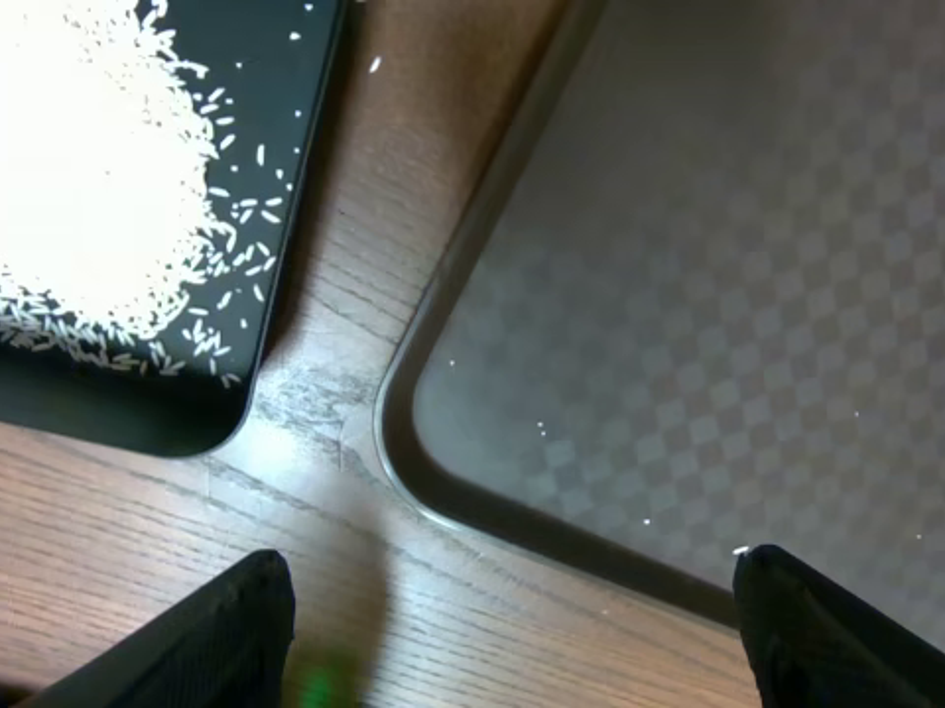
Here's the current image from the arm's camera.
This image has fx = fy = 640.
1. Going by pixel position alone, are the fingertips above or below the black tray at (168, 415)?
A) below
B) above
A
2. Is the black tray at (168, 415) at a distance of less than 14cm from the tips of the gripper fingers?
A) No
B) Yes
A
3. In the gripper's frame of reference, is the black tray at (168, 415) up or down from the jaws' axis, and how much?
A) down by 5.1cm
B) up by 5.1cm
A
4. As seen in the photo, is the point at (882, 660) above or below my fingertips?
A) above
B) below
B
